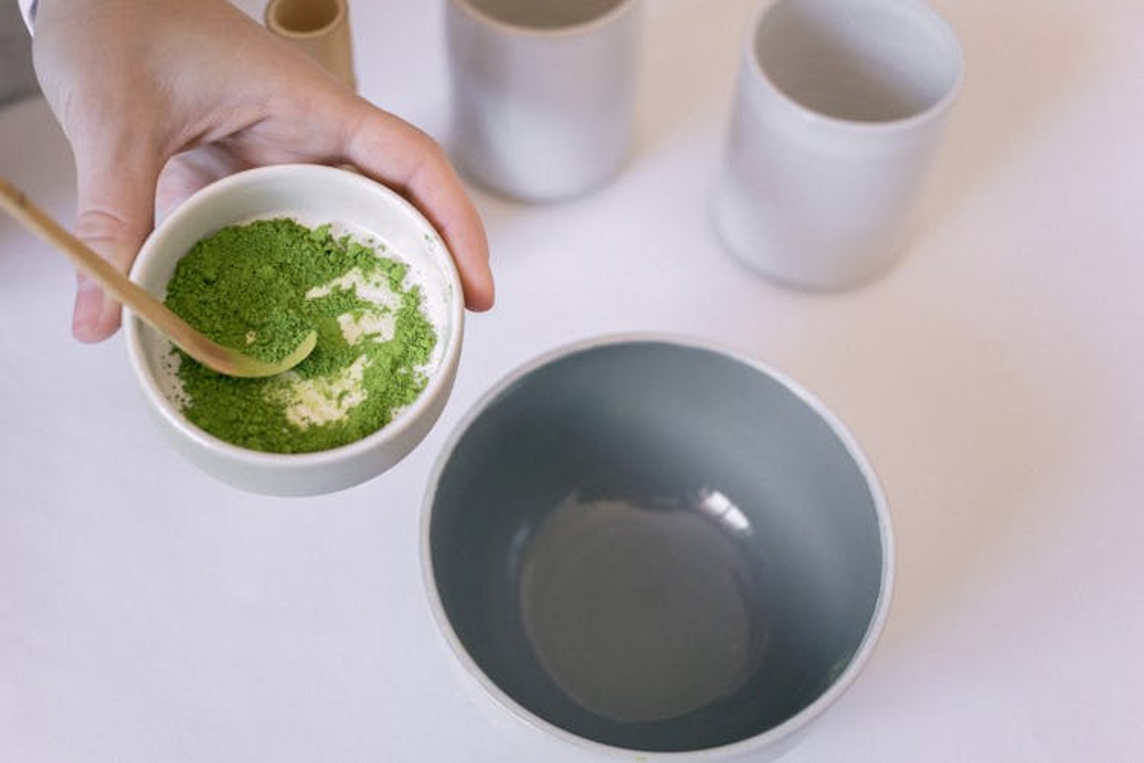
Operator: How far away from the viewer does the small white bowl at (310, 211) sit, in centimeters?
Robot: Depth: 59.2 centimeters.
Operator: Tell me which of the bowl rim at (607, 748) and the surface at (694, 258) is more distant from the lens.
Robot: The surface at (694, 258), it's more distant.
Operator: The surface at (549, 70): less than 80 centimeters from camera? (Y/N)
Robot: Y
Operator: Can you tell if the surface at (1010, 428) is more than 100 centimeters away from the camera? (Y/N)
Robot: N
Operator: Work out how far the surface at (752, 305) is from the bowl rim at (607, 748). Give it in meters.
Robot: Best guess: 0.217 meters.
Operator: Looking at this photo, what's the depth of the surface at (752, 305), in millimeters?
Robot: 678 millimeters.
